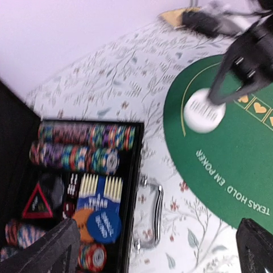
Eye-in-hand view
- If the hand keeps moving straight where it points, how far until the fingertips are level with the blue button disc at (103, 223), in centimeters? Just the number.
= 10
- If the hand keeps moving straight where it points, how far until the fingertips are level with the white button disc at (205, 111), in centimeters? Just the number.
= 15
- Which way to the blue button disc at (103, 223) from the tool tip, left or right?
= left
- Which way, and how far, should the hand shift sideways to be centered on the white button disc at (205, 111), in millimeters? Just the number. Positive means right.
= 55
